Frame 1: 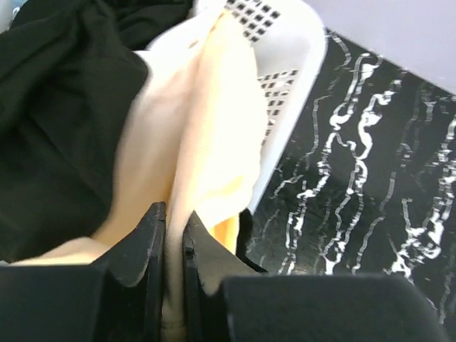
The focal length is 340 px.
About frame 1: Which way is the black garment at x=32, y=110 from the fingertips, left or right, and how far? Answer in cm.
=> 8.1cm to the left or so.
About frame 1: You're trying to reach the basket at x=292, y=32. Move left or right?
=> Right, judging by the image.
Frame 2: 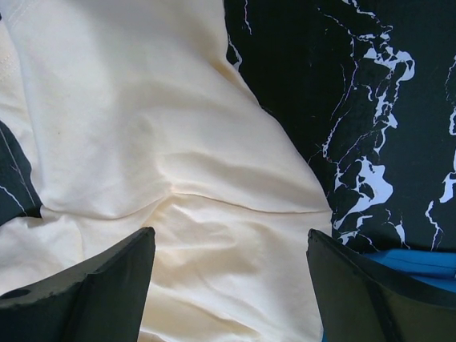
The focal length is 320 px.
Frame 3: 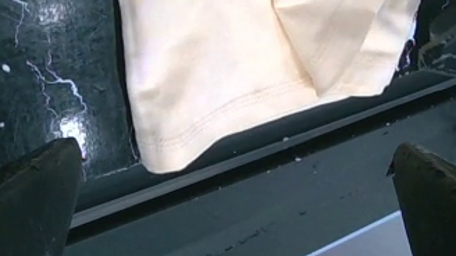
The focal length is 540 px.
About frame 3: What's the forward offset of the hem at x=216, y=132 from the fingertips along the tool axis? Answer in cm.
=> About 9.1cm, forward only.
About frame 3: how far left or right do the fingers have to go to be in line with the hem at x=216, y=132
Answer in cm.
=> Best guess: 1.5cm to the left.
